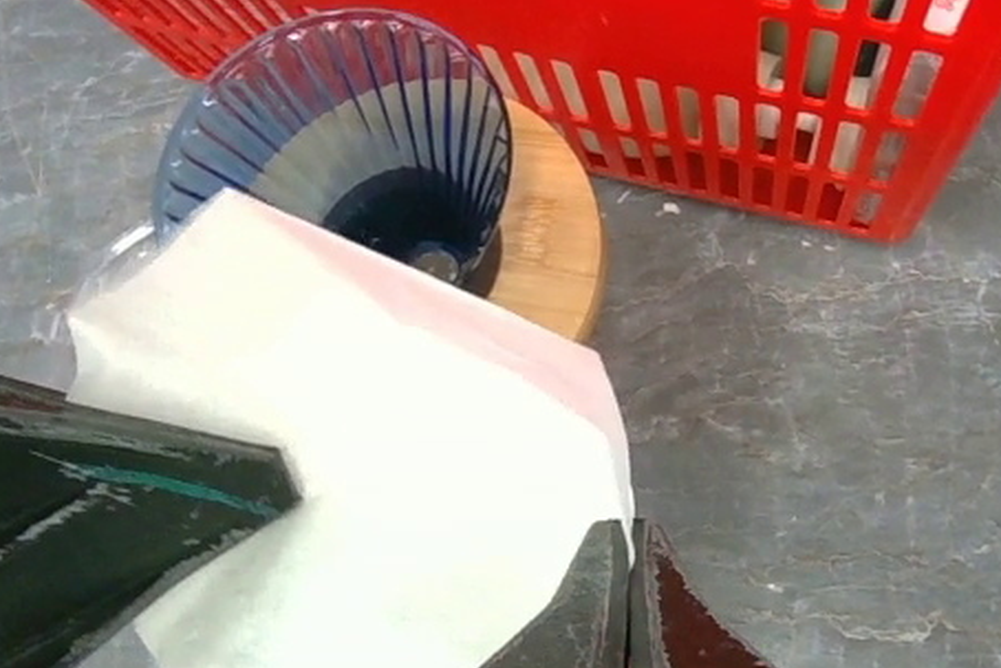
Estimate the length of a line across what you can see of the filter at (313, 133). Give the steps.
Physical size ~ 8.7 cm
Edge pixels: (182, 112), (511, 165)
Size in pixels = sqrt((511 - 182)**2 + (165 - 112)**2) = 333 px
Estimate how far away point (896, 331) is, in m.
0.412
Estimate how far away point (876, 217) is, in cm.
38.4
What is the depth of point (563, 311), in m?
0.276
